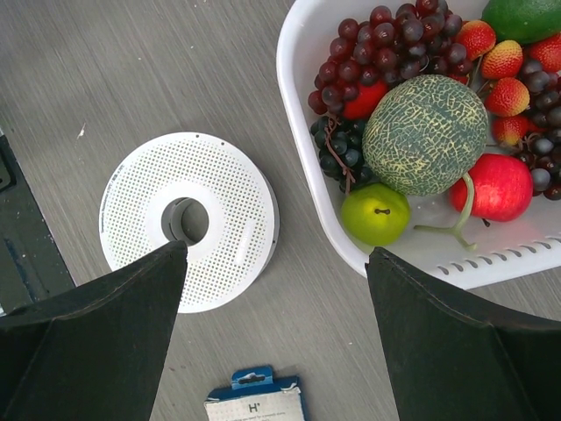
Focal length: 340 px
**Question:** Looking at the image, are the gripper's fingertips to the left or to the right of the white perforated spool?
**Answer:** right

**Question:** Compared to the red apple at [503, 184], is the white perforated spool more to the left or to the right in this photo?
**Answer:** left

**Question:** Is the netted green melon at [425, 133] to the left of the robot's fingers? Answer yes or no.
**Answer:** No

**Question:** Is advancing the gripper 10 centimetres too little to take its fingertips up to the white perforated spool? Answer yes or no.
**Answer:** Yes

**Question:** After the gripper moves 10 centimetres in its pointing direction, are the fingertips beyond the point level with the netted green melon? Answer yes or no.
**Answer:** No

